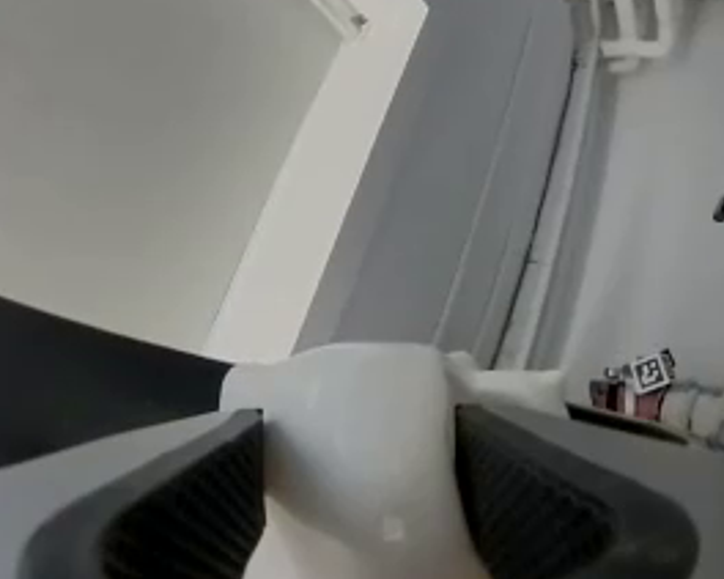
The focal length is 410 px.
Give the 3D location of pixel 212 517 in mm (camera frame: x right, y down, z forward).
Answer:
(-29, 45, 75)

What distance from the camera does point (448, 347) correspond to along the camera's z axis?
1228 millimetres

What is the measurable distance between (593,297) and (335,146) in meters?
1.602

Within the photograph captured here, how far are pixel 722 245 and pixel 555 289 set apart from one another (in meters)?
0.878

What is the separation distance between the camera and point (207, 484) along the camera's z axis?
74 millimetres

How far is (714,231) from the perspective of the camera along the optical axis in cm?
159.7

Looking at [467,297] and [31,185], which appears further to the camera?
[467,297]

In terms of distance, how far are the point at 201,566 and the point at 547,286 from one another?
1684 mm

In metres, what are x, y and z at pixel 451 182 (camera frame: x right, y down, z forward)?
(0.232, -0.273, 1.025)

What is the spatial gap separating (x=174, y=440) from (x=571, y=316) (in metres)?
2.081

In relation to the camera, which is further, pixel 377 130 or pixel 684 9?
pixel 684 9

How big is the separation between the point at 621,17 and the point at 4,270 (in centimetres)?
240.1

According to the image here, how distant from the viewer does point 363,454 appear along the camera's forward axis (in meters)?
0.093

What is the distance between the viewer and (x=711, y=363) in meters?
1.500

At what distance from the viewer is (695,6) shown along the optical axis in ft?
5.844

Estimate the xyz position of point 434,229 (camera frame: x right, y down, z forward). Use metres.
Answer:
(0.181, -0.148, 1.010)

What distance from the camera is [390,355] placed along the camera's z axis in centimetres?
10.4

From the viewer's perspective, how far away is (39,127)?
48.6 centimetres

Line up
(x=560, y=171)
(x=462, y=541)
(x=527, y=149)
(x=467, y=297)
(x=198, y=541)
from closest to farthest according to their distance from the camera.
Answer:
(x=198, y=541) → (x=462, y=541) → (x=467, y=297) → (x=527, y=149) → (x=560, y=171)

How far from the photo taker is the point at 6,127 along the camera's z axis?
0.451 m

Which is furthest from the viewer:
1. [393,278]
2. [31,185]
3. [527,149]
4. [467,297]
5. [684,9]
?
[684,9]
